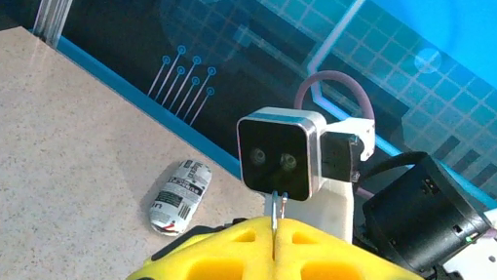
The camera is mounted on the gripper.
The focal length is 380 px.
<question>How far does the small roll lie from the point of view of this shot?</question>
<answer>About 0.57 metres.</answer>
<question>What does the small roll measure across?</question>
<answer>I'd say 0.06 metres.</answer>
